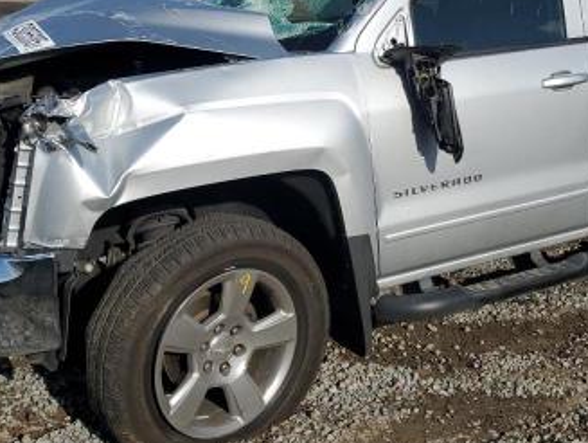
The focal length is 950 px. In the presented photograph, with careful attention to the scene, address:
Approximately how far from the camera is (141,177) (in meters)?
3.19

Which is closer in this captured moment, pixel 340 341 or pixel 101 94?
pixel 101 94

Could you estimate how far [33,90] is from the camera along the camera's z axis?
12.4 feet

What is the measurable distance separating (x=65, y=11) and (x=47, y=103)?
61 cm

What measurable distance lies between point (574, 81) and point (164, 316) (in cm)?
207

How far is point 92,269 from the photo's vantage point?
352cm

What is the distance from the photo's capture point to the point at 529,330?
4538mm

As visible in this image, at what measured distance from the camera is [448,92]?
360cm

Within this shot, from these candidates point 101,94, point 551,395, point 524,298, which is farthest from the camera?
point 524,298

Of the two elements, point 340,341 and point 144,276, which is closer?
point 144,276

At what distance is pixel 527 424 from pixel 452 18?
1.68 meters

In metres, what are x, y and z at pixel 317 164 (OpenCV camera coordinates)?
(0.09, -0.21, 3.50)

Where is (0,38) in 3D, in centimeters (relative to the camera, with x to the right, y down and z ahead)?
(-107, -67, 354)

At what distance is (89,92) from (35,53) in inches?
12.7

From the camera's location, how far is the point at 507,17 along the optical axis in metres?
4.11

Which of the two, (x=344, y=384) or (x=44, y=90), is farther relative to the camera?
(x=344, y=384)

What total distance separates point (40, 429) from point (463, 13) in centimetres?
239

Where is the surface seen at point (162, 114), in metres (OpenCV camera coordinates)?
(-0.44, -0.36, 3.22)

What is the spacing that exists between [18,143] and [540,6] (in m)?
2.36

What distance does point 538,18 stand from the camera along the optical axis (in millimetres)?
4168

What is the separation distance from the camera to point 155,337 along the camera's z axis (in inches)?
128

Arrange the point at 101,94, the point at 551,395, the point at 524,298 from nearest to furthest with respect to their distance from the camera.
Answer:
the point at 101,94 < the point at 551,395 < the point at 524,298

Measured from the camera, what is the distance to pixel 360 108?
3588 millimetres
